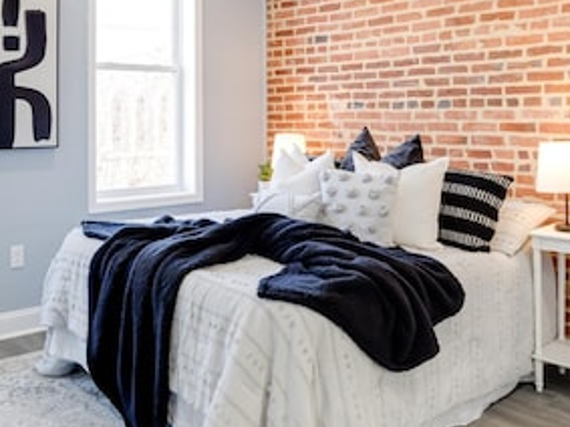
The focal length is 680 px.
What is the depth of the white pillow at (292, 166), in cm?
382.0
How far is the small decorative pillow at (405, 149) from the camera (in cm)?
349.4
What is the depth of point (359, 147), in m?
3.70
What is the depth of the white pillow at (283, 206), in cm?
312.9
